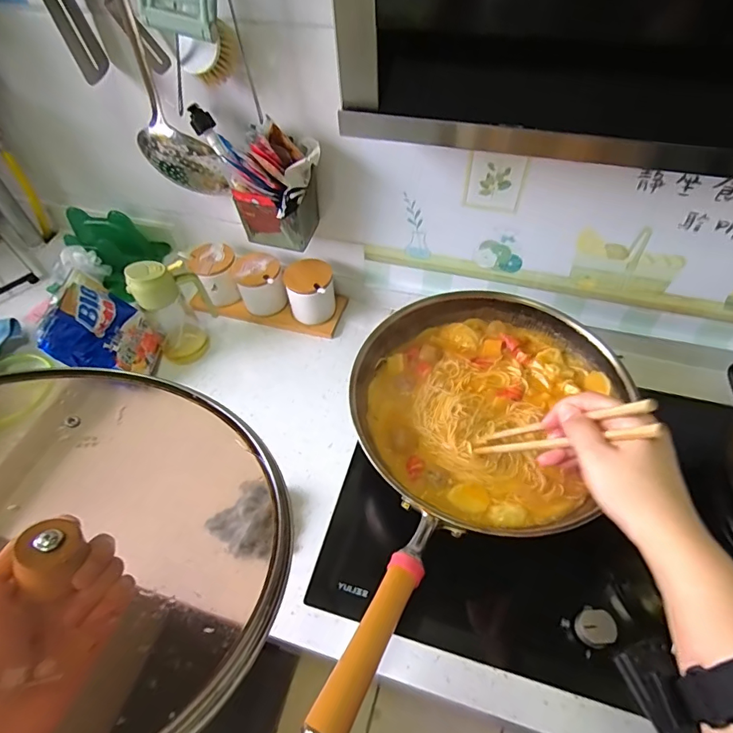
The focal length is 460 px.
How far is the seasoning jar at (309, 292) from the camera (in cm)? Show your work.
Endpoints: (310, 258), (310, 326)
Physical size: about 11.9 cm
Size in pixels = 326 - 258 = 68 px
Depth = focal length * physical size / size in pixels = 460 * 11.9 / 68 = 80.5 cm
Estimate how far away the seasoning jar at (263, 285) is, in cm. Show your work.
Endpoints: (259, 252), (259, 316)
Physical size: about 11.4 cm
Size in pixels = 316 - 252 = 64 px
Depth = focal length * physical size / size in pixels = 460 * 11.4 / 64 = 81.9 cm
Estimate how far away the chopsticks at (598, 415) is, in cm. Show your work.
Endpoints: (475, 448), (653, 412)
Physical size: about 16.8 cm
Size in pixels = sqrt((653 - 475)^2 + (448 - 412)^2) = 182 px
Depth = focal length * physical size / size in pixels = 460 * 16.8 / 182 = 42.5 cm
